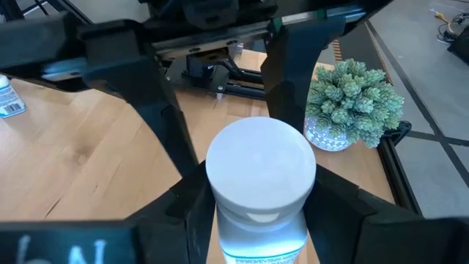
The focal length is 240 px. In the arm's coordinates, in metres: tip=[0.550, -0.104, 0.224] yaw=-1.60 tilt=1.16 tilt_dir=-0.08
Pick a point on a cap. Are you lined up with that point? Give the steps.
Cap: at (260, 165)
Spot straight below the gripper: (256, 173)
Offset right in the image ≈ -0.004 m
Offset up in the image ≈ -0.015 m, after correcting for the viewing angle (in raw pixels, the point is above the landing spot)
Image right, in the arm's axes = (cos(yaw), sin(yaw)) = (cos(-1.60), sin(-1.60)) = (-0.029, -1.000)
Image up, in the arm's axes = (-sin(yaw), cos(yaw)) = (1.000, -0.029)
Move = offset right × image right + offset up × image up = -0.004 × (-0.029, -1.000) + (-0.015) × (1.000, -0.029) = (-0.015, 0.004) m
Target = tip + move = (0.550, -0.104) + (-0.015, 0.004) = (0.535, -0.100) m
Length of the move = √((-0.015)² + 0.004²) = 0.016 m
Lined up (within 0.02 m)? 0.016 < 0.02, so yes
